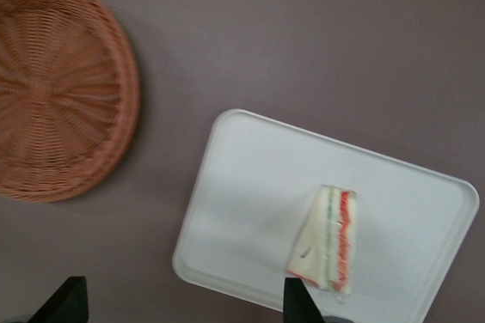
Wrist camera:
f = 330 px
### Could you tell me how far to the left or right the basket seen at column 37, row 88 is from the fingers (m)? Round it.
Left by 0.23 m

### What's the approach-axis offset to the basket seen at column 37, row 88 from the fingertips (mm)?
323 mm

